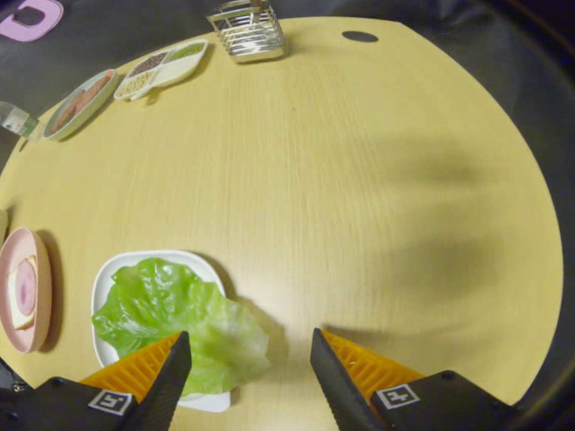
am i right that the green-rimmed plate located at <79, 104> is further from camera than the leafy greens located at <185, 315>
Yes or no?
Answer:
Yes
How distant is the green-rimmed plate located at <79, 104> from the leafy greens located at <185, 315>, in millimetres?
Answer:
About 513 mm.
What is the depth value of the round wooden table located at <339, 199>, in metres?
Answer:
Somewhere near 0.188 m.
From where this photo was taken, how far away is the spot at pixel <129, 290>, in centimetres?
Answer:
The spot at pixel <129, 290> sits about 15.9 cm away.
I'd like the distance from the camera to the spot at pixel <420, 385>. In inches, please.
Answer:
It's roughly 2.5 in from the lens.
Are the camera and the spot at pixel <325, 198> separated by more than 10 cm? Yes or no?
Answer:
Yes
